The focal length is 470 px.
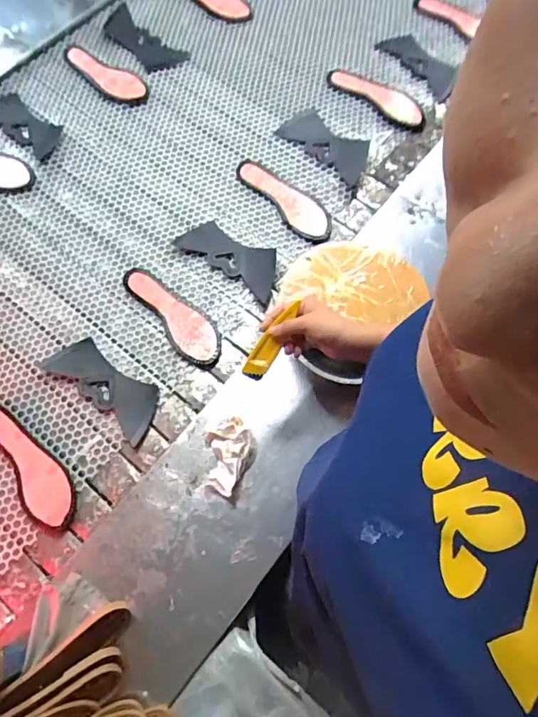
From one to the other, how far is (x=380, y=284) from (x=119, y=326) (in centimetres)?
45.9

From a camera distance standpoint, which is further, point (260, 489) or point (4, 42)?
point (4, 42)

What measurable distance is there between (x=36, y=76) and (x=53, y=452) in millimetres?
817

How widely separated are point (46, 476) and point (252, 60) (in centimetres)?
89.9

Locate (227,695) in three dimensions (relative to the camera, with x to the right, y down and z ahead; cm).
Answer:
(-5.5, 44.8, 62.5)

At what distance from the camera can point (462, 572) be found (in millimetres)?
212

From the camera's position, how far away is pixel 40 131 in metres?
0.989

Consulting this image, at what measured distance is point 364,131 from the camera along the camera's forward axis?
0.952m

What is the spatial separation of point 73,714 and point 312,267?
0.697 m

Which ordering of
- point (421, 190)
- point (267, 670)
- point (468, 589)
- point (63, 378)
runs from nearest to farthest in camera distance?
point (468, 589), point (267, 670), point (63, 378), point (421, 190)

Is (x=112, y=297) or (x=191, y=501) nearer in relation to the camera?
(x=191, y=501)

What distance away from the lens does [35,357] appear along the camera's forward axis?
2.666 ft

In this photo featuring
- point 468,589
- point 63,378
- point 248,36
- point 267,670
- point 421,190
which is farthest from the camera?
point 248,36

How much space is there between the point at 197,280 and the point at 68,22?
28.79 inches

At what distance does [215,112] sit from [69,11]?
45.9 centimetres

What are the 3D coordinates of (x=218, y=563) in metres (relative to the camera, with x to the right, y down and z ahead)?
(-0.074, 0.297, 0.682)

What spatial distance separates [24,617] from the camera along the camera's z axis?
2.228 ft

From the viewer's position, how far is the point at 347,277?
0.760m

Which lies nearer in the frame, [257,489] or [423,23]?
[257,489]

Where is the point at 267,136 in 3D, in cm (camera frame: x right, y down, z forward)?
(-0.4, -45.2, 95.9)

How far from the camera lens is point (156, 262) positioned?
0.884 meters

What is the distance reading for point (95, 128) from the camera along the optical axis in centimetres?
97.3

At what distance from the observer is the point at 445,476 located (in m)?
0.243
